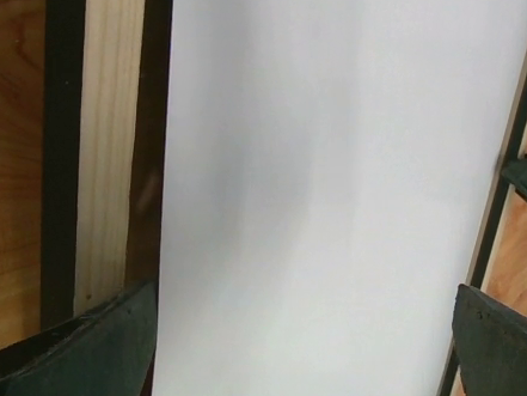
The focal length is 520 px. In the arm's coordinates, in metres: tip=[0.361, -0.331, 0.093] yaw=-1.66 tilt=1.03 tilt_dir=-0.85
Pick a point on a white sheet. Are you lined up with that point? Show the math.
White sheet: pixel (349, 46)
Spot straight below the gripper: (184, 260)
Offset right in the picture ≈ 0.081 m
Offset up in the picture ≈ 0.082 m
Picture right, in the arm's axes = (cos(yaw), sin(yaw)) = (cos(-1.66), sin(-1.66)) = (-0.089, -0.996)
Picture up, in the arm's axes = (-sin(yaw), cos(yaw)) = (0.996, -0.089)
Move = offset right × picture right + offset up × picture up = 0.081 × (-0.089, -0.996) + 0.082 × (0.996, -0.089) = (0.074, -0.088) m
New position = tip + move = (0.361, -0.331) + (0.074, -0.088) = (0.435, -0.419) m
Length of the move = √(0.074² + (-0.088)²) = 0.115 m
Lined up (within 0.02 m)? 0.115 ≥ 0.02, so no
